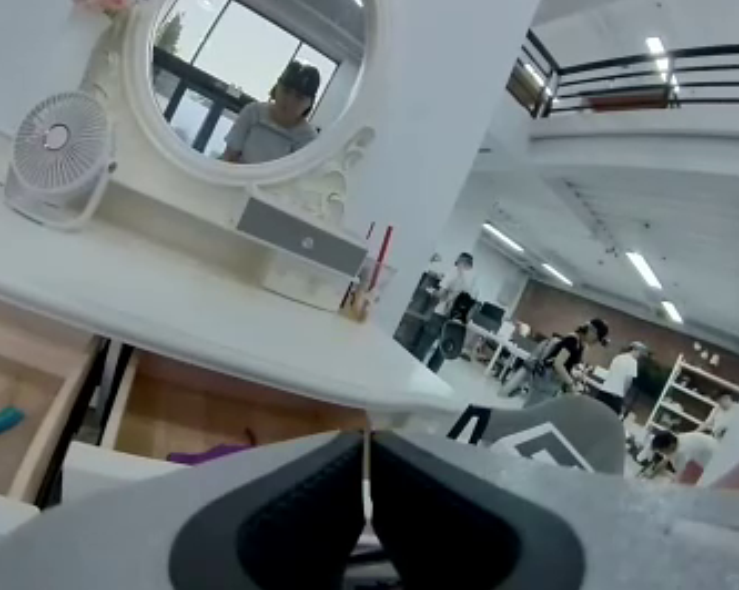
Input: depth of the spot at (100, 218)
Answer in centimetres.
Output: about 49.8 cm
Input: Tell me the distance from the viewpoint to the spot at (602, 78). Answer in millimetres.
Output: about 2600 mm
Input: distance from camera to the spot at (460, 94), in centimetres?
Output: about 83.2 cm
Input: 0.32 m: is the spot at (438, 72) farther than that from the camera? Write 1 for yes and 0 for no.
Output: 1
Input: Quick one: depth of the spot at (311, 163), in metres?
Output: about 0.690 m
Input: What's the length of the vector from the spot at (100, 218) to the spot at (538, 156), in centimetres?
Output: about 348.4 cm
